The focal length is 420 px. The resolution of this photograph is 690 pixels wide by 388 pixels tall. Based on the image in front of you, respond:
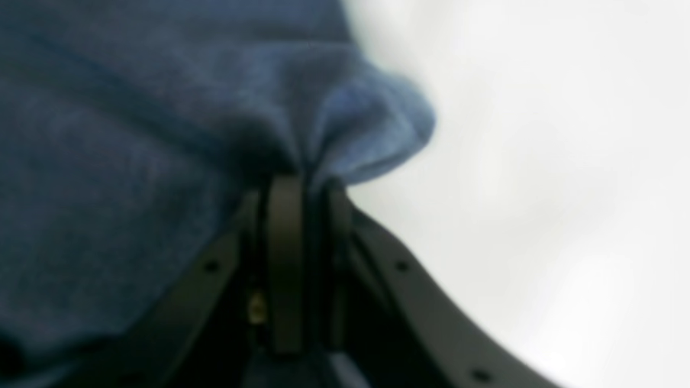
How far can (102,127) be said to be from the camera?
11.8 cm

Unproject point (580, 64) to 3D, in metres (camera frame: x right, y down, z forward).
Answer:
(0.095, -0.052, 0.184)

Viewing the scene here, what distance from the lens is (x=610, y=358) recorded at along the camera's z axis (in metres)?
0.178

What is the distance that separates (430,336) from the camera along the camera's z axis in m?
0.065

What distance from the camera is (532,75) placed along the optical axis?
0.180m

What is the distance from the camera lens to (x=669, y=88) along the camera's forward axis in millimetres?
189

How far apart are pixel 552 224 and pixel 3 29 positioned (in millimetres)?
203

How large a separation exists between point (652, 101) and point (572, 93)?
0.036m

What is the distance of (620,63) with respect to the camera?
7.34 inches

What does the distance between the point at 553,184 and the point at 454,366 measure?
0.141m

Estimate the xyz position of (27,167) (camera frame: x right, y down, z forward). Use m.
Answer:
(-0.092, -0.008, 0.114)

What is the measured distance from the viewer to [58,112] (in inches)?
4.53

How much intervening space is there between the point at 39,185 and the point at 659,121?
232mm

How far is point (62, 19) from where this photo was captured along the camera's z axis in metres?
0.121

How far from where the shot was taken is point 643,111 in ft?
0.613

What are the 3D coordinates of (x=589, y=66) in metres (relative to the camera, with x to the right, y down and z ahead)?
(0.099, -0.051, 0.184)

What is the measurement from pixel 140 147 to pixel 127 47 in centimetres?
3.0

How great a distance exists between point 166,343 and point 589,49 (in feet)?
0.639
